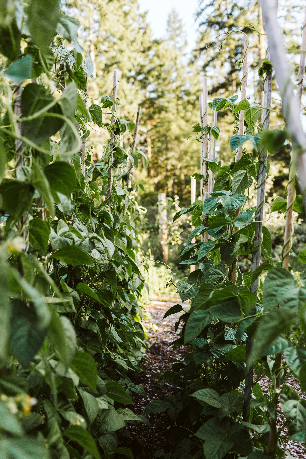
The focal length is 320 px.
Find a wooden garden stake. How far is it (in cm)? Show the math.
Location: (257, 233)
Endpoints: (246, 421), (268, 54)
Size in the image = √((268 - 246)² + (421 - 54)²) = 368 px
Actual size ≈ 170.0 cm
Depth = focal length · actual size / size in the image = 320 · 170.0 / 368 = 147.8 cm
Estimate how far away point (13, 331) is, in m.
0.900
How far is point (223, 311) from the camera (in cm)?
138.0
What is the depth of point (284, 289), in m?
1.143
